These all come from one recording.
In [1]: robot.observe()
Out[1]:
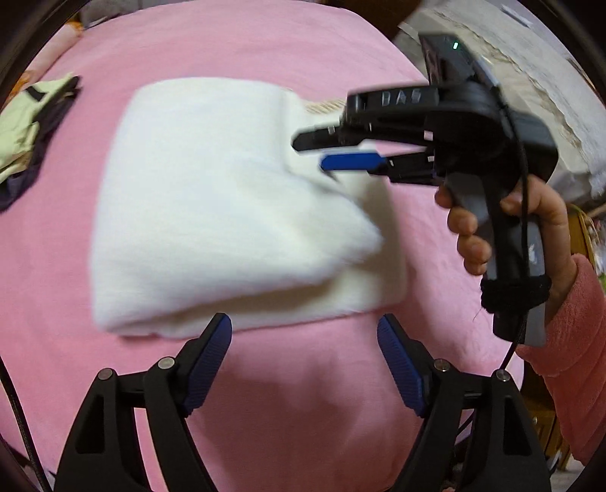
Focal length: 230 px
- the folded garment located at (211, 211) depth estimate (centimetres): 15.7
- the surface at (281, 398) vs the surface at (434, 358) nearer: surface at (281, 398)
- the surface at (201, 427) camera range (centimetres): 16.9
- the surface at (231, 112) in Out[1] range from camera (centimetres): 21.2
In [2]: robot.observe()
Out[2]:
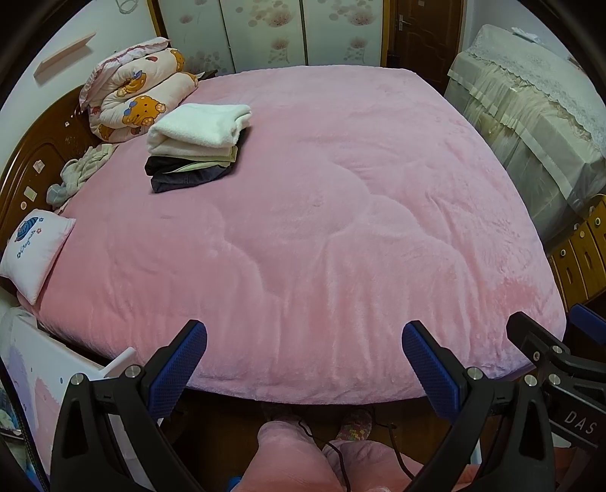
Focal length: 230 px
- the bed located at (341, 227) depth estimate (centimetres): 47.2
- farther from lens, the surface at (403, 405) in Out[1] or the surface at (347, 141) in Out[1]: surface at (403, 405) in Out[1]
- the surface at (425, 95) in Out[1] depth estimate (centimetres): 8.5
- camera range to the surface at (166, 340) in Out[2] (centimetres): 38.7
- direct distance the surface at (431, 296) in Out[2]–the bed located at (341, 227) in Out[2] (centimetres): 22.9
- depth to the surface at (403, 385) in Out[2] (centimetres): 32.9
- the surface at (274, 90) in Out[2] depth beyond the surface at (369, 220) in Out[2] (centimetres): 45.7
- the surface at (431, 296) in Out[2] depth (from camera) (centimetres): 38.2
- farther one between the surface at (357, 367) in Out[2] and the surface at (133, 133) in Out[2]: surface at (133, 133) in Out[2]
